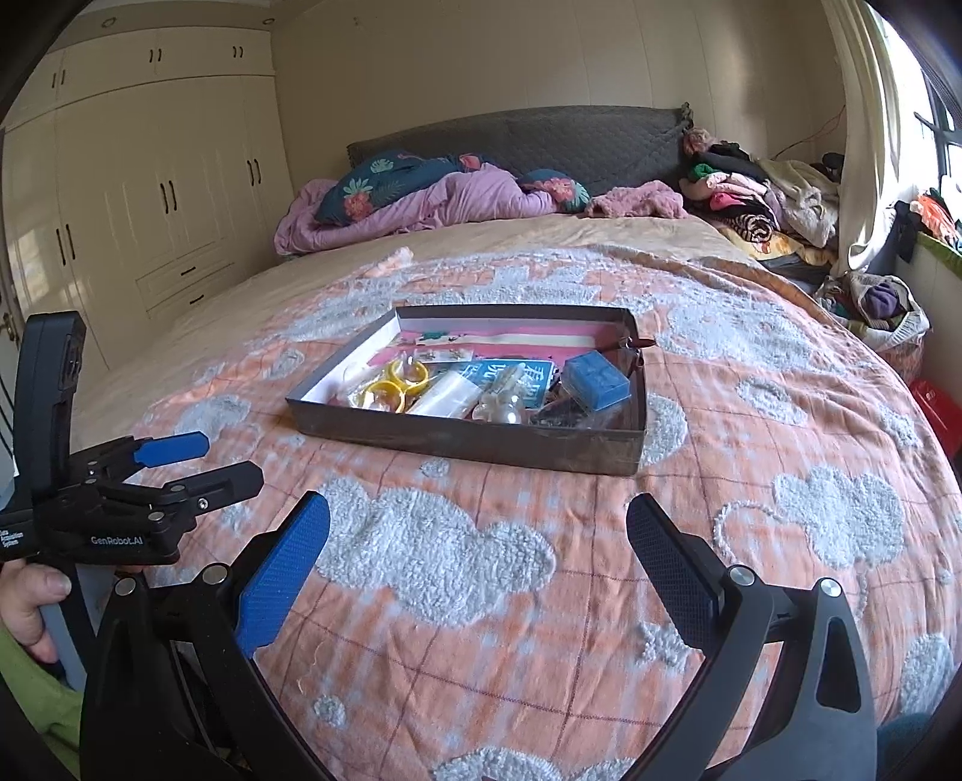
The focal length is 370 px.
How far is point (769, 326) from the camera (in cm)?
38.6
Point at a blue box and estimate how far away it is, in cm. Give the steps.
Pixel: (589, 375)
Endpoints: (571, 358), (616, 403)
Apparent span = √((616 − 571)² + (403 − 358)²) = 64 px
Actual span ≈ 4.4 cm
Depth = focal length × actual span / apparent span = 370 × 4.4 / 64 = 25.4 cm
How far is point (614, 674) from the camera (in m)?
0.13
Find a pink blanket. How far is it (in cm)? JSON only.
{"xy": [489, 193], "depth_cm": 140.4}
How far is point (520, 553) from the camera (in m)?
0.21
